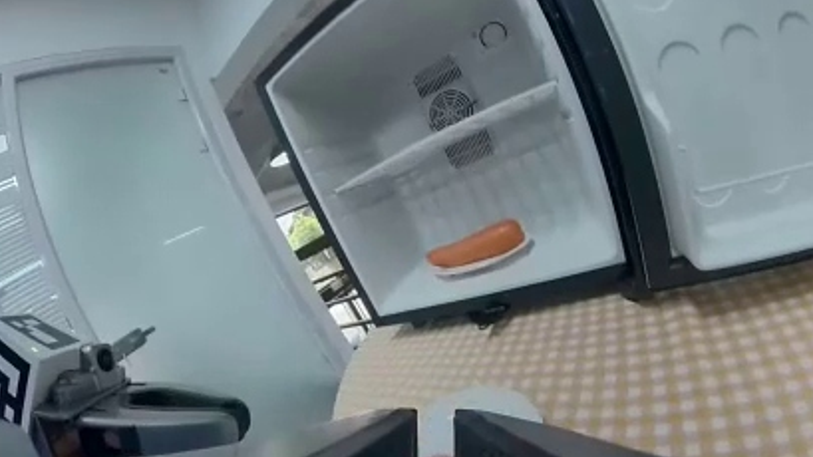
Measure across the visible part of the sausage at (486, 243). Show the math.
Actual span: about 15.4 cm
Endpoints: (436, 265), (522, 229)
Span in pixels = sqrt((522 - 436)^2 + (265 - 229)^2) = 93 px
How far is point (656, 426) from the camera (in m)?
0.180
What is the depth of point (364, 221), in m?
0.516
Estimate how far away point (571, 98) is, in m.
0.274
